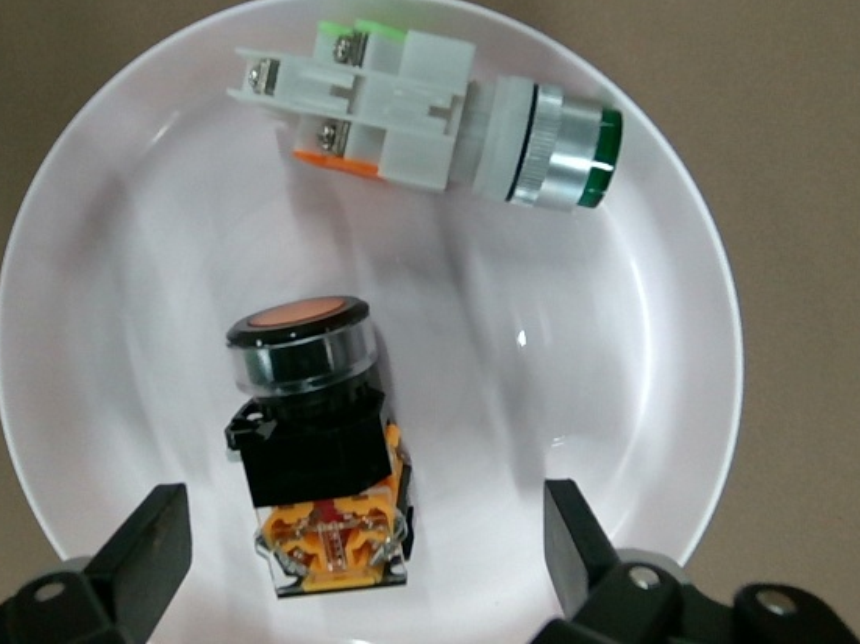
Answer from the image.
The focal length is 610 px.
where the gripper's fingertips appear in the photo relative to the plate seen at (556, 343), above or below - Below.
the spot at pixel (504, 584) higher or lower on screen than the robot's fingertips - Lower.
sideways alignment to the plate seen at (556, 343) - Right: 2.0 inches.
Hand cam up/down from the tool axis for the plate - Up.
